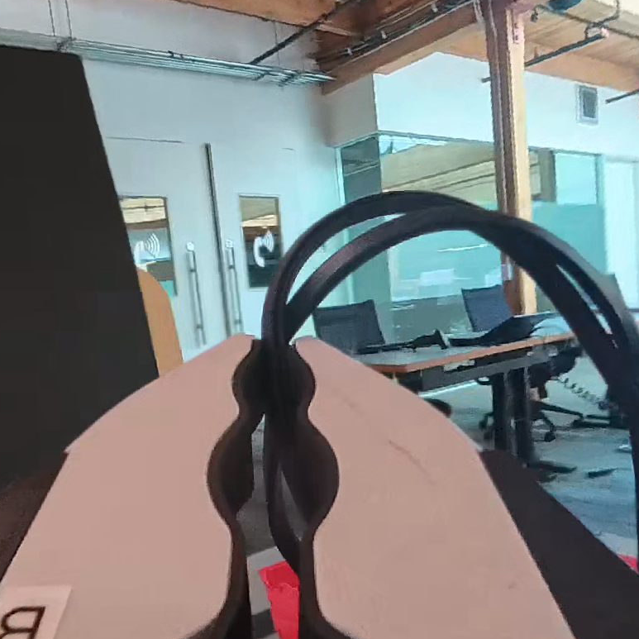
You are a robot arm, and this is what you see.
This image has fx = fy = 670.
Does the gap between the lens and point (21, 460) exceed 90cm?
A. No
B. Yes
A
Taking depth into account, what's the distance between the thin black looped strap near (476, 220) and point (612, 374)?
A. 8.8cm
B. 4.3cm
B
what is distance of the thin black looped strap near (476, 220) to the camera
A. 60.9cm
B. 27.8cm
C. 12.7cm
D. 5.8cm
C
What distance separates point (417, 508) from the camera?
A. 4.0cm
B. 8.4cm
B
